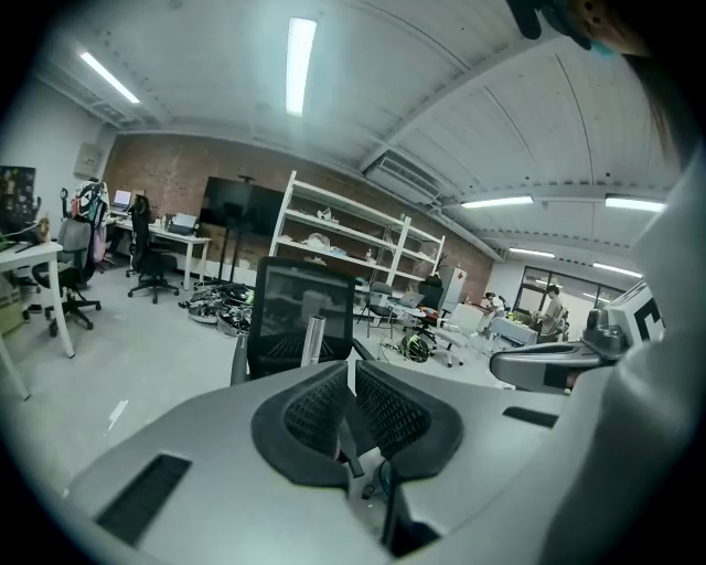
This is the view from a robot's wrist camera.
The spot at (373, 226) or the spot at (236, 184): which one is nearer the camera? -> the spot at (236, 184)
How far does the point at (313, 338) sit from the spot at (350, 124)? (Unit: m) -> ~2.99 meters
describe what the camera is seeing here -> A fisheye view over a grey gripper of an open office or workshop with desks, chairs, a shelving unit and a large screen against a brick wall.
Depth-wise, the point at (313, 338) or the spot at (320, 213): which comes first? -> the point at (313, 338)
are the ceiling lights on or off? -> The ceiling lights are on.
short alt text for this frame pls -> Wrist camera view of a cluttered workshop office
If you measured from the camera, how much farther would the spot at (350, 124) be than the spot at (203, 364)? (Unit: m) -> ~0.95 meters
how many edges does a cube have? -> A cube has 12 edges.
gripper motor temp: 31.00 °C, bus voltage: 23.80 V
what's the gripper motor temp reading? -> The gripper motor temperature is 31.00 °C.
